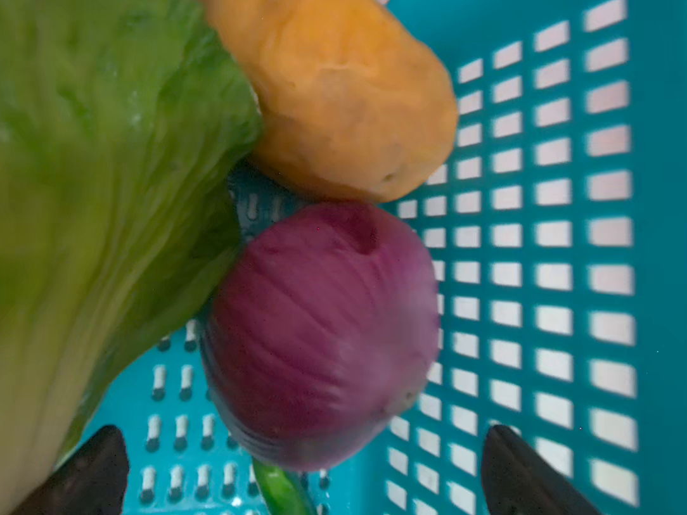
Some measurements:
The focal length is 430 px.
Question: The onion located at (322, 327) — how wide is it in reality in inches? Tell me briefly.
Answer: 2.7 inches

Question: what is distance of the onion located at (322, 327) to the camera
In inches, please. Tell me briefly.
Answer: Depth: 3.9 inches.

Question: What's the length of the vector from the tan potato located at (352, 84) to the onion located at (322, 327) in inches? Tell me briefly.
Answer: ~2.3 inches

